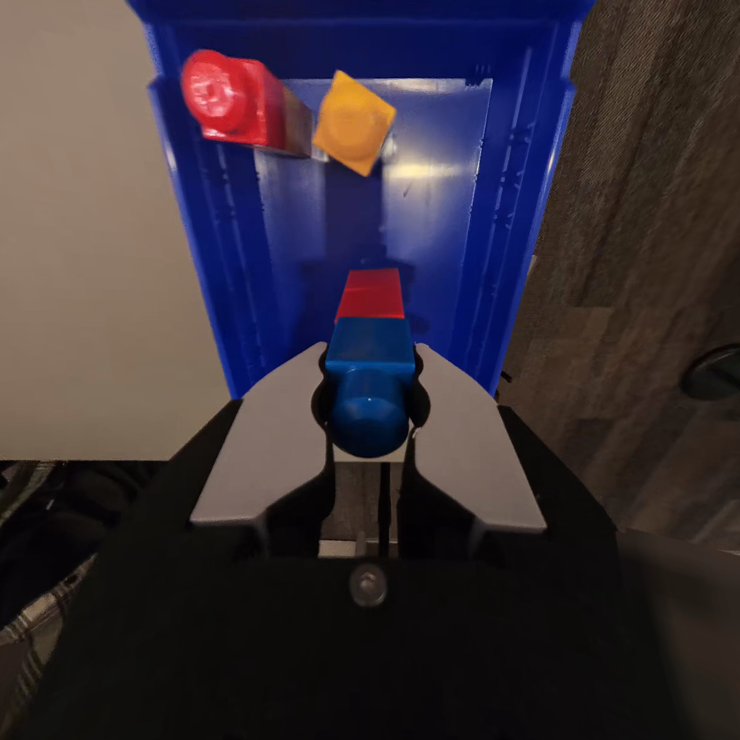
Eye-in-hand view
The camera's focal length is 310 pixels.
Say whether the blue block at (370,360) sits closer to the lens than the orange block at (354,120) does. Yep.
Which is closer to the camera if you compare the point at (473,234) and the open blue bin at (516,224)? The open blue bin at (516,224).
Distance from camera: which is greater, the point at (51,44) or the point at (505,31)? I'd go with the point at (51,44).
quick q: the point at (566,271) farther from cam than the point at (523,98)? Yep.
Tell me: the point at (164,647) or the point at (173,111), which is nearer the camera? That's the point at (164,647).
